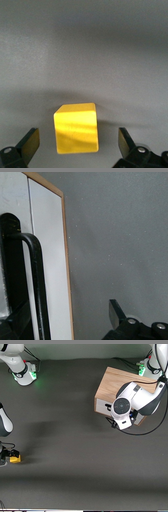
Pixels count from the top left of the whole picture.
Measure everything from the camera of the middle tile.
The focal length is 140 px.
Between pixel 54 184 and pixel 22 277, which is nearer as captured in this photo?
pixel 22 277

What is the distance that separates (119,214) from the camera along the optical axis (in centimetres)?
26.0

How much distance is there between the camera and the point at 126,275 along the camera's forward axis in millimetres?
272

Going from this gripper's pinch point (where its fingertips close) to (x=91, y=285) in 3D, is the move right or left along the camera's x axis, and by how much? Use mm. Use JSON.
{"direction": "right", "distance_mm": 34}

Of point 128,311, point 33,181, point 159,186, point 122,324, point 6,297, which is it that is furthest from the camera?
point 128,311

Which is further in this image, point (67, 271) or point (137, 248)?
point (67, 271)

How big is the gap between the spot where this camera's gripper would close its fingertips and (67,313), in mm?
138

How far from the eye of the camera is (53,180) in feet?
0.937

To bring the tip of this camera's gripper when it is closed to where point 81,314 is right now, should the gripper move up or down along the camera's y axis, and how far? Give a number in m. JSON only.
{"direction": "down", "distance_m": 0.071}

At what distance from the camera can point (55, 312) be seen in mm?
239

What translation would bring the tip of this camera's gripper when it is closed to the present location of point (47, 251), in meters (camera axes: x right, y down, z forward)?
(-0.041, -0.071, 0.051)

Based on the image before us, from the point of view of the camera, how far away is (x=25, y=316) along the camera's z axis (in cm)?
13.5

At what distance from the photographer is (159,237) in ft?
0.814

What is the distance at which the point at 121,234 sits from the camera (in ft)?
0.867

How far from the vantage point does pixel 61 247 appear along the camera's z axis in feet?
0.878

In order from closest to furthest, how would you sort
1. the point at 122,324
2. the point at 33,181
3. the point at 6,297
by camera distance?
the point at 122,324 → the point at 6,297 → the point at 33,181

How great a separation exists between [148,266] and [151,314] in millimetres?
97

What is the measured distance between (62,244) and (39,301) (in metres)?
0.155

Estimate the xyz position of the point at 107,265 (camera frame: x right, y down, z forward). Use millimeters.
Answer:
(48, 20, 280)

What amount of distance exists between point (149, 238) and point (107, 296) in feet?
0.464

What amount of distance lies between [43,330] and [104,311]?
188mm

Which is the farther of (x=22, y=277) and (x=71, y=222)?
(x=71, y=222)

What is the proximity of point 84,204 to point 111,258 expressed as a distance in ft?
0.402

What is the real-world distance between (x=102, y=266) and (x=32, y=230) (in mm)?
160

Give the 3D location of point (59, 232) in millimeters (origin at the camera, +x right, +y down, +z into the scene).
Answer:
(-46, -45, 258)

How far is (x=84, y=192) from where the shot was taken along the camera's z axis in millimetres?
272

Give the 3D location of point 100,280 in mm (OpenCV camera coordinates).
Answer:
(35, 51, 288)
